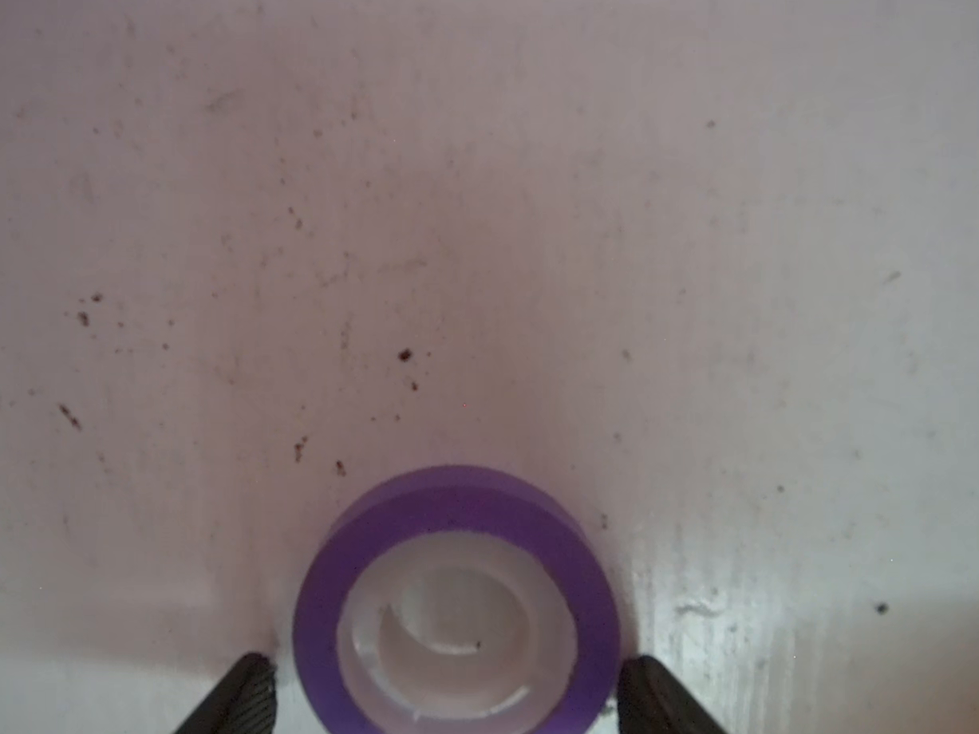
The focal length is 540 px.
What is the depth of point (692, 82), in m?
0.077
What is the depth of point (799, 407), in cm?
8.6
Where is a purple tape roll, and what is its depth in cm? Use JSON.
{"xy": [453, 496], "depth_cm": 8.7}
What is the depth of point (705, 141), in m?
0.079
